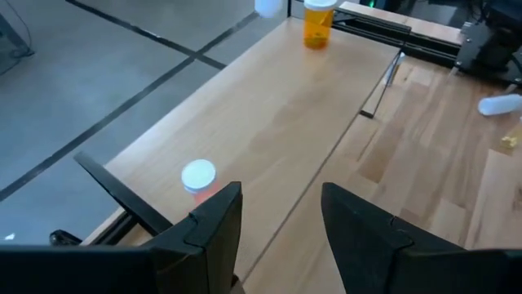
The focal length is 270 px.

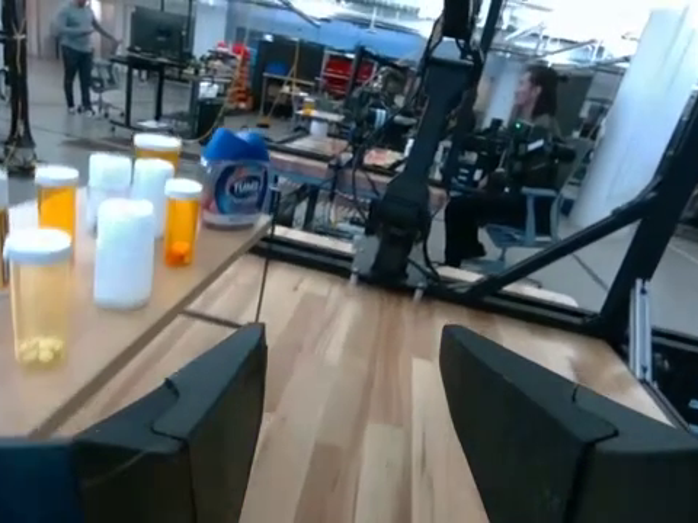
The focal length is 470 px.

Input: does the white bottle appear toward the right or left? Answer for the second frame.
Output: left
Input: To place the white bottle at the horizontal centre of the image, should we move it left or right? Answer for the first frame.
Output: left
